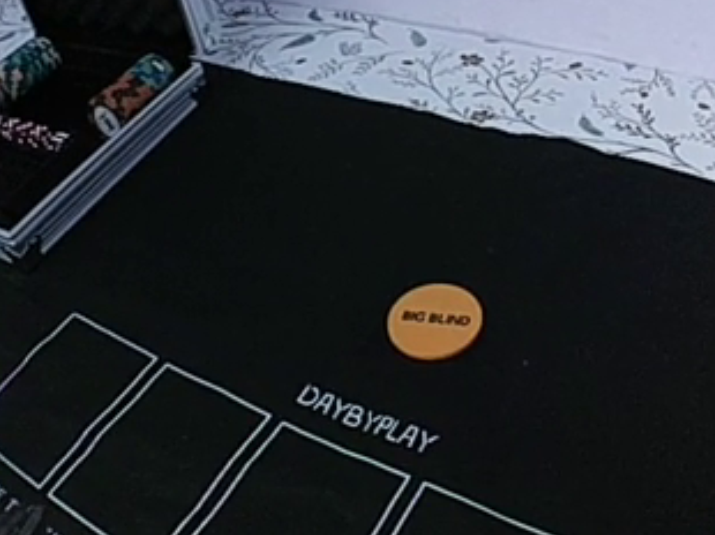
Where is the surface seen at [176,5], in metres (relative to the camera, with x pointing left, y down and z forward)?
(0.137, -0.193, 0.554)

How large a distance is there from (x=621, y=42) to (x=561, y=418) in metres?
0.316

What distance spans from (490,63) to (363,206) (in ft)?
0.584

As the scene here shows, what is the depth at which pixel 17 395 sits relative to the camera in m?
0.400

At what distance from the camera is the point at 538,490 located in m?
0.324

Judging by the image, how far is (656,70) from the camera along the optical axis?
53.2 centimetres

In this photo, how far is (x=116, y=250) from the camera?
47.6cm

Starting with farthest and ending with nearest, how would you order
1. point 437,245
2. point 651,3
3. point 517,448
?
1. point 651,3
2. point 437,245
3. point 517,448

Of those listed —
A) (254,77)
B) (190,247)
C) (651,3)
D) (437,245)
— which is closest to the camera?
(437,245)

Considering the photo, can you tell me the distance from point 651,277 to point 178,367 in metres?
0.251

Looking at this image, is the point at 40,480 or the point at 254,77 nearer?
the point at 40,480

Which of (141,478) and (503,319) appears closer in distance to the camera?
(141,478)

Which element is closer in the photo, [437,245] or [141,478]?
[141,478]

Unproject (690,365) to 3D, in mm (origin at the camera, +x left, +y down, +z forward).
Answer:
(-158, 50, 353)

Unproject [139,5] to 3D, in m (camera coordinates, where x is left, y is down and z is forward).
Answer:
(0.172, -0.201, 0.574)

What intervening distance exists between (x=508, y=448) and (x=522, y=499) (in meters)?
0.027

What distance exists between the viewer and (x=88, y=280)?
1.506ft

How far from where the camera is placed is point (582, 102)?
0.518 m

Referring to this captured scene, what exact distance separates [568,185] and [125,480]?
29.6cm

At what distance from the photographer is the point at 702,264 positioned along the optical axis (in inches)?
15.56

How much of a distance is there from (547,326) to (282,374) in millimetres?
134

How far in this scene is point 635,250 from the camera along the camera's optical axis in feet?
1.348

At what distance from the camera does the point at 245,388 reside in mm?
388
